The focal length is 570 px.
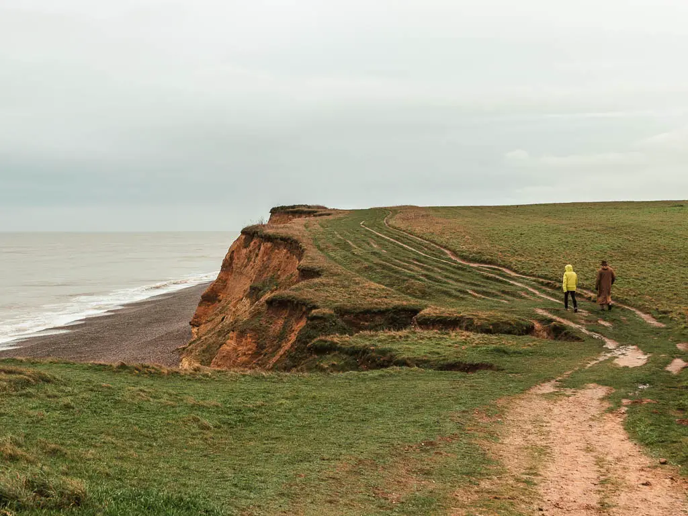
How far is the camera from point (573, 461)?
10.1m

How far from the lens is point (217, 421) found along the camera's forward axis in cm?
1194

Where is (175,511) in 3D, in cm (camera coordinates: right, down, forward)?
(-200, 301, 675)

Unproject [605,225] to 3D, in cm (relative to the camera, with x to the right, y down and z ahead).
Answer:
(2604, -325, 5669)

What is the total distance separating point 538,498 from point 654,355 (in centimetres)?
1205

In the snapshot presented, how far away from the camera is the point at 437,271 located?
34844mm

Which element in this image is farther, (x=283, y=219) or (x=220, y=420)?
(x=283, y=219)

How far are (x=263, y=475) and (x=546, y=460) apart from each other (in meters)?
5.03

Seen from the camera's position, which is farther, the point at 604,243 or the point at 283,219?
the point at 283,219

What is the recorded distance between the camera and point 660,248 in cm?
4200

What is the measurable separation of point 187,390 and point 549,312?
1679cm

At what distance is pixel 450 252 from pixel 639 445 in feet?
103

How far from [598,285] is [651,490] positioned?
18.4 m

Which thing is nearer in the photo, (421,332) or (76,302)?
(421,332)

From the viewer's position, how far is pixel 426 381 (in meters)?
16.5

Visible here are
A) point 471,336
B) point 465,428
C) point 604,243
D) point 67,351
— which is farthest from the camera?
point 604,243

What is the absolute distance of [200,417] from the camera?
12.0 meters

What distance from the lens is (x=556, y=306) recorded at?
26234 millimetres

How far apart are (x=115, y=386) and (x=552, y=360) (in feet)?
43.4

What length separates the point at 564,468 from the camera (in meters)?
9.73

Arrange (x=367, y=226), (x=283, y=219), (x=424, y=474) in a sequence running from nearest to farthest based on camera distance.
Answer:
(x=424, y=474)
(x=367, y=226)
(x=283, y=219)

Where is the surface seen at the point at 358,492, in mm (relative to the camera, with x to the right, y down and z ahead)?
(216, 3496, 8484)

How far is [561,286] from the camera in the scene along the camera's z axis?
1192 inches
